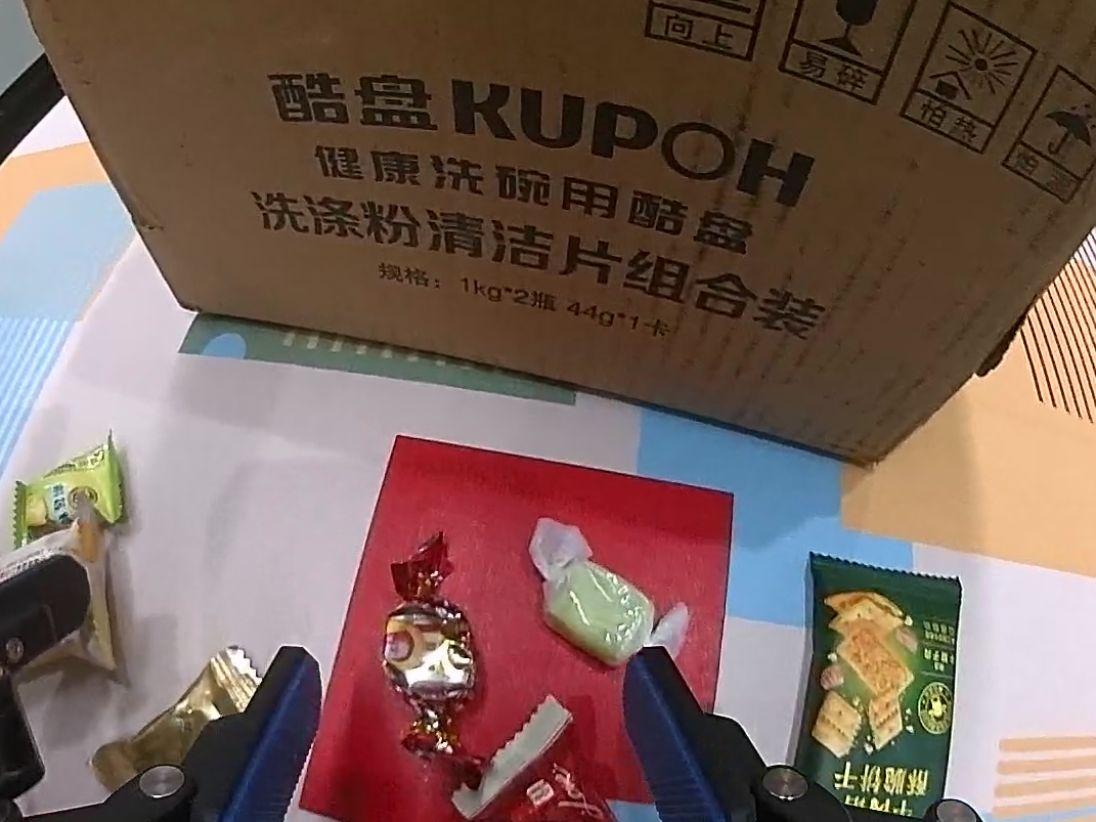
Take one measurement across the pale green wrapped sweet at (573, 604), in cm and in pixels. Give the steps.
Real span ≈ 2.0 cm
Edge pixels: (551, 628), (608, 569)
Span in pixels = √((608 - 551)² + (628 - 569)²) = 82 px
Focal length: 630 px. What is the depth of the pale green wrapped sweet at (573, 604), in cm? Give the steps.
Depth = focal length · real span / span in pixels = 630 · 2.0 / 82 = 15.4 cm
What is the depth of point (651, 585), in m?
0.16
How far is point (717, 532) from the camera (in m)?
0.16
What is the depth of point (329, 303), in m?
0.17
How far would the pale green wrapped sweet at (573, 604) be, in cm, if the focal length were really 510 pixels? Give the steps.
Depth = focal length · real span / span in pixels = 510 · 2.0 / 82 = 12.4 cm
